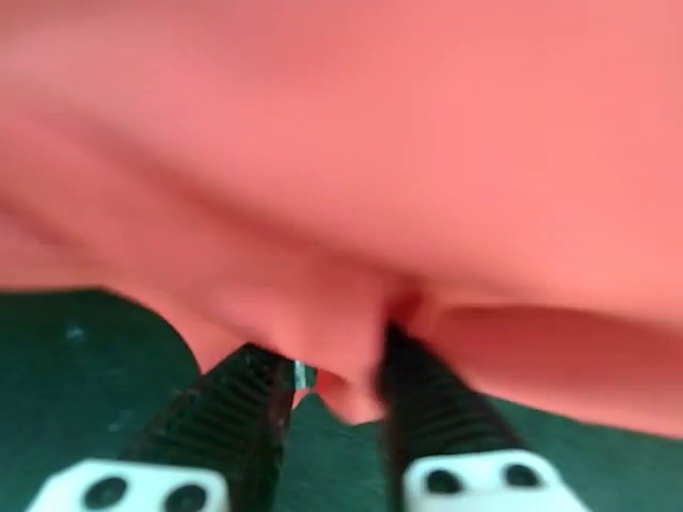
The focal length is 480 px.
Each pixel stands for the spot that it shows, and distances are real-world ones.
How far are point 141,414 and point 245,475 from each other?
83mm

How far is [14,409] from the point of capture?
5.88 inches

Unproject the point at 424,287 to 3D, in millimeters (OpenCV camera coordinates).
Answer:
(18, 8, 125)

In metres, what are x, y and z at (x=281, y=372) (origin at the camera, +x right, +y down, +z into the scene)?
(-0.016, 0.026, 0.109)

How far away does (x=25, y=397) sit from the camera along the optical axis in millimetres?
148

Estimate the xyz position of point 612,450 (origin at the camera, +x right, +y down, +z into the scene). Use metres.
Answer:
(0.082, 0.062, 0.154)

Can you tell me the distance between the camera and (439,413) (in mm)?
92

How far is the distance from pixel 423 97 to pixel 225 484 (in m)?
0.086

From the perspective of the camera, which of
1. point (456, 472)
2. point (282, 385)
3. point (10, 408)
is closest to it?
point (456, 472)

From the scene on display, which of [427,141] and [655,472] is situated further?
[655,472]

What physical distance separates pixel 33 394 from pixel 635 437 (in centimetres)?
18.6

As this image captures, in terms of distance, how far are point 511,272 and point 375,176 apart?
4.2 centimetres

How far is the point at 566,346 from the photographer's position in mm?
128

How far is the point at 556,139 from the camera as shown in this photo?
0.361 ft

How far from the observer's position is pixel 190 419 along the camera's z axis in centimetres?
8.9

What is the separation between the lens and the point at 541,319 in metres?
0.129

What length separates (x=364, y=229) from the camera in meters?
0.118

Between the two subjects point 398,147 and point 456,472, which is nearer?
point 456,472

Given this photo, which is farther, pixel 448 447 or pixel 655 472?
pixel 655 472

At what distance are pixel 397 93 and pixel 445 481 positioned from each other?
0.079 metres

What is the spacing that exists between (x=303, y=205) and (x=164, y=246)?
37 mm

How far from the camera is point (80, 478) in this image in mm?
73

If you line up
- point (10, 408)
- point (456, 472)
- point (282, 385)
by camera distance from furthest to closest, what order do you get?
point (10, 408) > point (282, 385) > point (456, 472)
